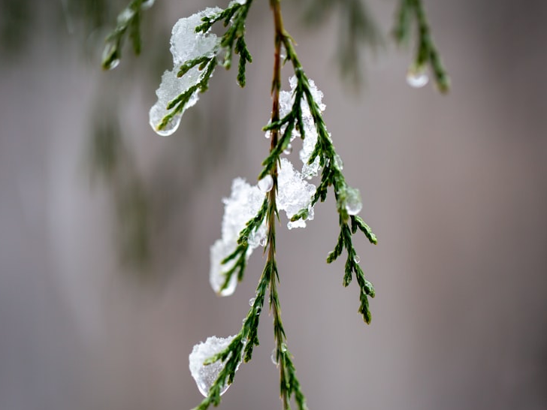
From the lens, the evergreen branch at [327, 175] is about 14.4 cm away.
Along the camera's viewing axis, the clump of snow at [182, 54] is 15.1 cm out.
The range from the camera to the spot at [192, 45] is 15.1 cm.
The segment joining the clump of snow at [182, 54] and the evergreen branch at [327, 175] has a length of 4.0 cm.
